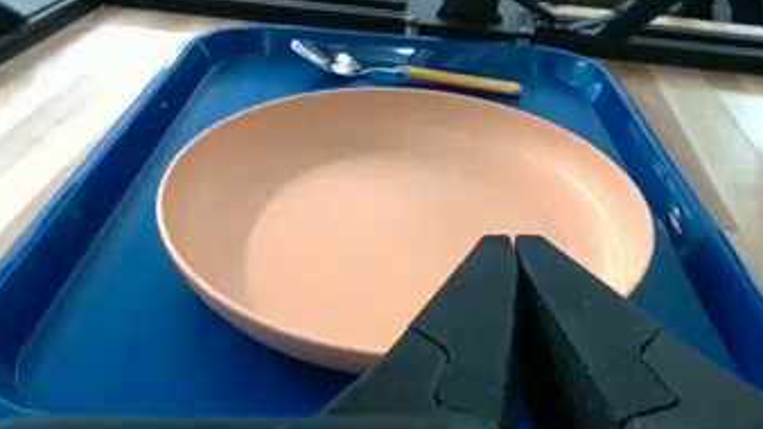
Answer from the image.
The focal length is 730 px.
From the wrist camera view, how far is the tray @ (82, 337) from the fingertips? Tell me briefly.
=> The Euclidean distance from the gripper fingertips to the tray @ (82, 337) is 27.0 centimetres.
From the wrist camera view, how far is the plate @ (335, 195) from the fingertips? Tell me briefly.
=> The Euclidean distance from the gripper fingertips to the plate @ (335, 195) is 33.3 centimetres.
